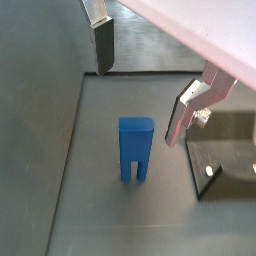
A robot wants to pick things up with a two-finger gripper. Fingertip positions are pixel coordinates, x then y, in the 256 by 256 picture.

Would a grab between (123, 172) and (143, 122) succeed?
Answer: Yes

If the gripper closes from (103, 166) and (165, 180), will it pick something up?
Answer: No

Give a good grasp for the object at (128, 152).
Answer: [[107, 140], [163, 145]]

